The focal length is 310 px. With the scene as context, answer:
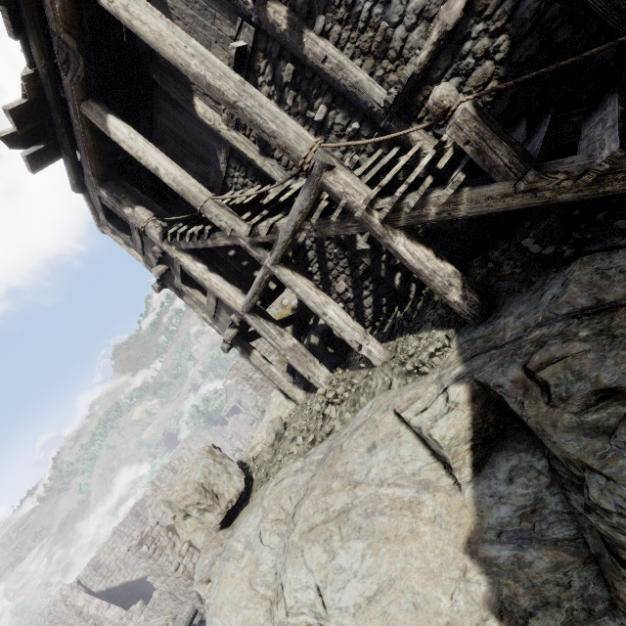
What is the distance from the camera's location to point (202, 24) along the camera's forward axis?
20.0ft

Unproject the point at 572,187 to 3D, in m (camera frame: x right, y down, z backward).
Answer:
(2.44, -1.18, -2.94)

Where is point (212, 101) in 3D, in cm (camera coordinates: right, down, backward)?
(-227, -479, -709)

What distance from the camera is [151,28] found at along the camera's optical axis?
423 cm

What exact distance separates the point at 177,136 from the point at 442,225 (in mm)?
7211

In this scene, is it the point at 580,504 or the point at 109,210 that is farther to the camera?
the point at 109,210

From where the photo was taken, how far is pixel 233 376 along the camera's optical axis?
2783 cm

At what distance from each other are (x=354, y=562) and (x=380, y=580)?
17.0 inches

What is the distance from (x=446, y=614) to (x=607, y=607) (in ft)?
4.50

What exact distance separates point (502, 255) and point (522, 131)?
1.74 metres

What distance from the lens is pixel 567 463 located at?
8.73 feet

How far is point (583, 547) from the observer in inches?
106

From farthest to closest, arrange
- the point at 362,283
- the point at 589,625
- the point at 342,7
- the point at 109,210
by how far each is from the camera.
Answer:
the point at 109,210, the point at 362,283, the point at 342,7, the point at 589,625

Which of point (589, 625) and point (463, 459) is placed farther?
point (463, 459)

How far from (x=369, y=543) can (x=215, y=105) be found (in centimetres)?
878

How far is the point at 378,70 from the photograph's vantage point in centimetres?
507

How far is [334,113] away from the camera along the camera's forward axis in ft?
19.3

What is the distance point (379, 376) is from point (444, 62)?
16.8ft

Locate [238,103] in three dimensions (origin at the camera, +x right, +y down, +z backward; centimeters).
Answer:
(-101, -283, -423)

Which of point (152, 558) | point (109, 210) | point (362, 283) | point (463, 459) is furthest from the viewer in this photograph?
point (152, 558)

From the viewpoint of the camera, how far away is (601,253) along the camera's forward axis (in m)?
3.18

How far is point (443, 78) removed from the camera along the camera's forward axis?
4.68 metres

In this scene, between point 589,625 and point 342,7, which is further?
point 342,7
